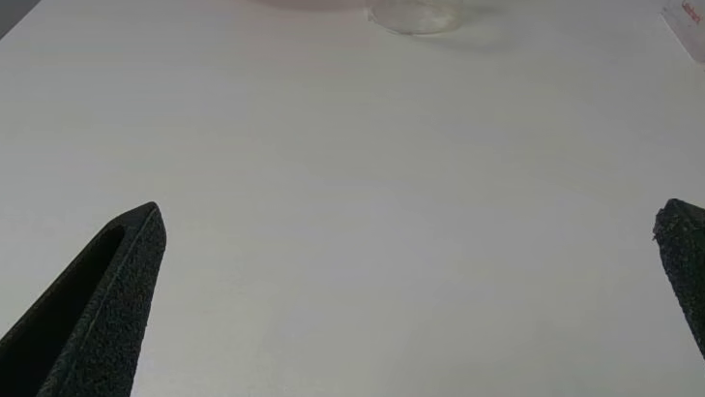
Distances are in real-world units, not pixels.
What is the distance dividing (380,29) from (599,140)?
0.18 meters

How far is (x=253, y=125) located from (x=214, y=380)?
0.17m

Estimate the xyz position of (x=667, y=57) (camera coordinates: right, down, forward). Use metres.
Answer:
(0.226, -0.100, 0.448)

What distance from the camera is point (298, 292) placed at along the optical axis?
0.27 m

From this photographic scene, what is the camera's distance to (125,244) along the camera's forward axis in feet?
0.34

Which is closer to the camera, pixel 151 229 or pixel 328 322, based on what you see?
pixel 151 229

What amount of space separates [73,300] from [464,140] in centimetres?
29.7

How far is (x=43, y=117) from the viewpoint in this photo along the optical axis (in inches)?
14.62

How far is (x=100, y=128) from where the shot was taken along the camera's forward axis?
1.196 ft

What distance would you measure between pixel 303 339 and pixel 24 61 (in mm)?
293

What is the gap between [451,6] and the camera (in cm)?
46.4

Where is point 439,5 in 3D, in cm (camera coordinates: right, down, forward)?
(6.4, -13.9, 46.1)

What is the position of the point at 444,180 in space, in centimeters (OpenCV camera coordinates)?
(5.0, -0.9, 33.6)

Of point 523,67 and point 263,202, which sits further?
point 523,67

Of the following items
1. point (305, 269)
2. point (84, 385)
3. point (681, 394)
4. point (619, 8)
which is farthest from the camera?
point (619, 8)

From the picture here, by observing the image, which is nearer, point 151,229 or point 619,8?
point 151,229

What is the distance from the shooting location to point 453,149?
358 millimetres

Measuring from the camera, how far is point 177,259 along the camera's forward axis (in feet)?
0.94

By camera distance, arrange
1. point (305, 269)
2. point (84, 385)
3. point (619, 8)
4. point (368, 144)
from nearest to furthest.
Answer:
point (84, 385)
point (305, 269)
point (368, 144)
point (619, 8)

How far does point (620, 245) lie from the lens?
0.30m

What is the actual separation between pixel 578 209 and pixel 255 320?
176 millimetres

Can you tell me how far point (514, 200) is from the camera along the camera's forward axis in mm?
325

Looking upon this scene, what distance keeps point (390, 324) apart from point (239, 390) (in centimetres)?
6.8
